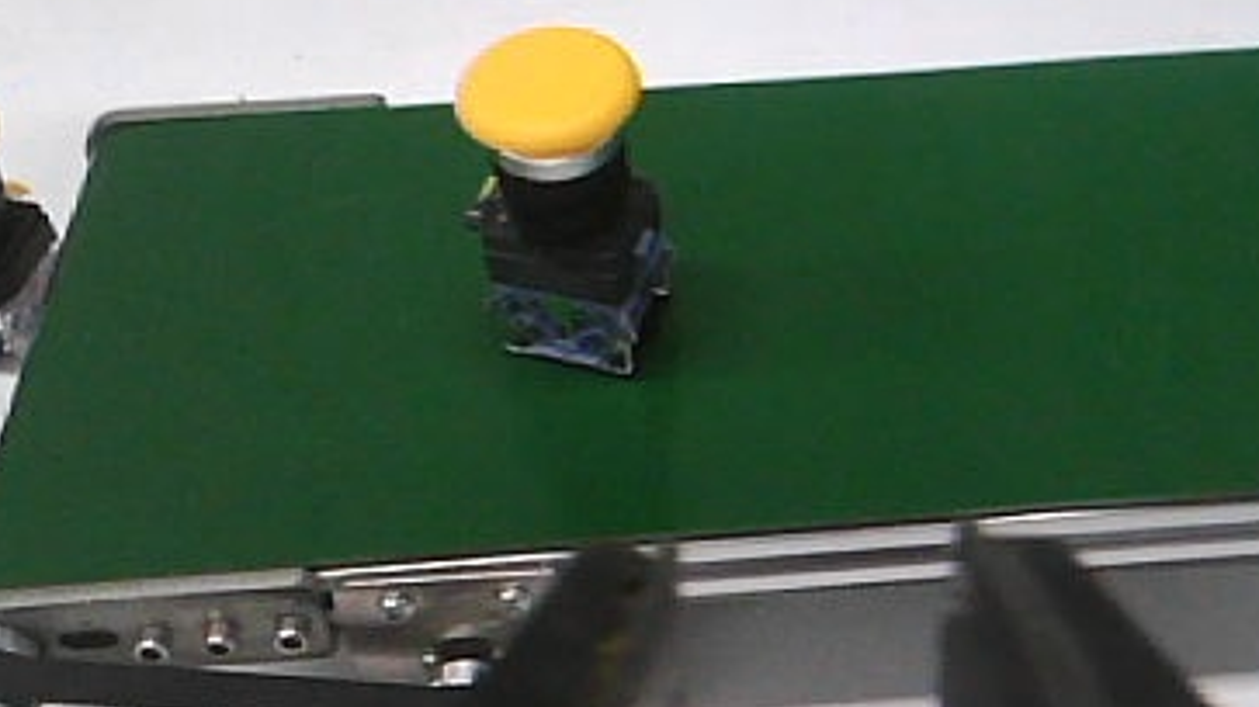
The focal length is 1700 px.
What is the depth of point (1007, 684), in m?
0.101
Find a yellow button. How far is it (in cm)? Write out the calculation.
Position in the image: (546, 91)
Edges: (459, 93), (639, 93)
Size in the image = 639 − 459 = 180 px
Physical size ≈ 3.7 cm
Depth = focal length × physical size / size in the image = 1700 × 3.7 / 180 = 34.9 cm
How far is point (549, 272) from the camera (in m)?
0.374
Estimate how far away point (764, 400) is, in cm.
38.8
